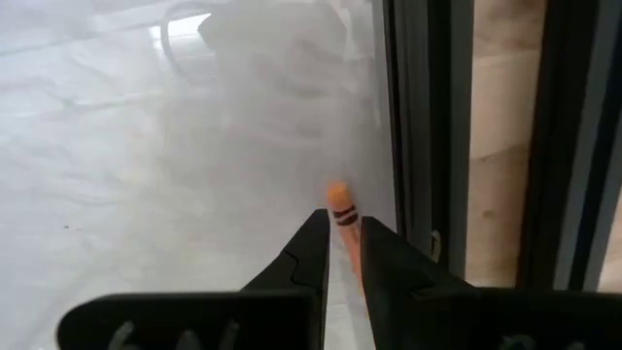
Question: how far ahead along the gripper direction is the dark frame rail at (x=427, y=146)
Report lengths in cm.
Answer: roughly 0.5cm

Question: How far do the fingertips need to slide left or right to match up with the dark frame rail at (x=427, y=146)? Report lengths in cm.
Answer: 2.7cm right

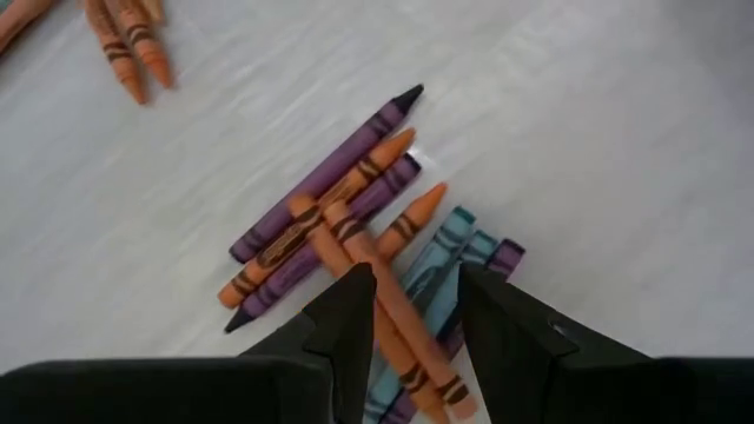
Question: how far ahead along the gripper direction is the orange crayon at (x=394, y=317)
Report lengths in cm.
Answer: roughly 1.1cm

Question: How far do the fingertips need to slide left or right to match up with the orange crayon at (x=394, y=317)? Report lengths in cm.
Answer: 0.6cm left

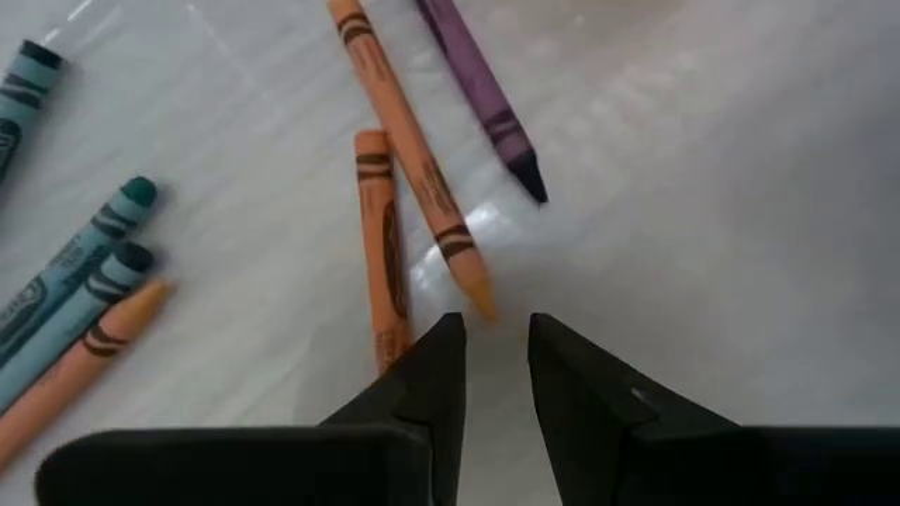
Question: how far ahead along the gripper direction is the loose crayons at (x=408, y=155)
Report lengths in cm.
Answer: roughly 1.6cm

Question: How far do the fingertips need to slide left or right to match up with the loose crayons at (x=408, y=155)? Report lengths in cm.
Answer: 2.1cm left

